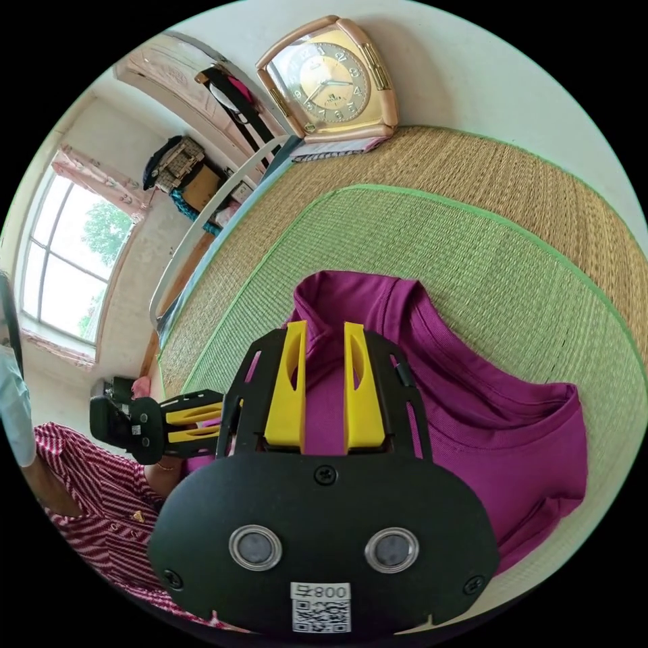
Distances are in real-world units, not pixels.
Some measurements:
> how far is it the spot at (466, 426) to the spot at (451, 303)
~118mm
> Say the depth of the spot at (475, 343).
~144mm
> How long would a straight line from the spot at (475, 343) to the spot at (467, 382) be?
~37mm
> How far from the camera would you say the spot at (248, 413) is?
~67mm
